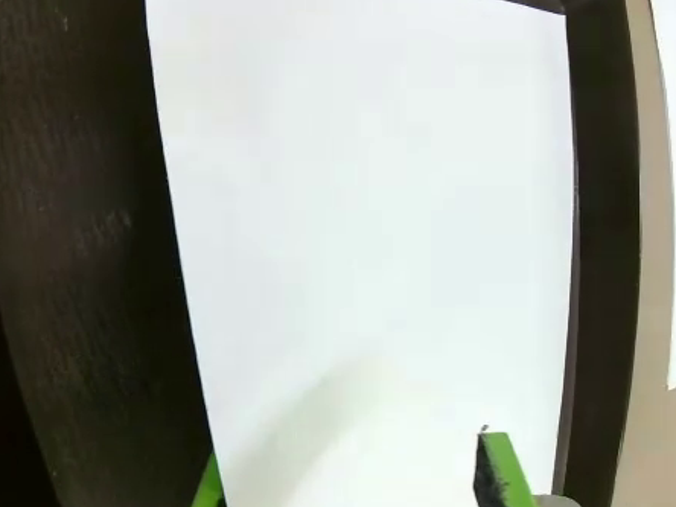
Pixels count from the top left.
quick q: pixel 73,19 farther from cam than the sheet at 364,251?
No

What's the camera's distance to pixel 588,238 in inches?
10.1 inches

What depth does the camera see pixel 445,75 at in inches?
8.2 inches

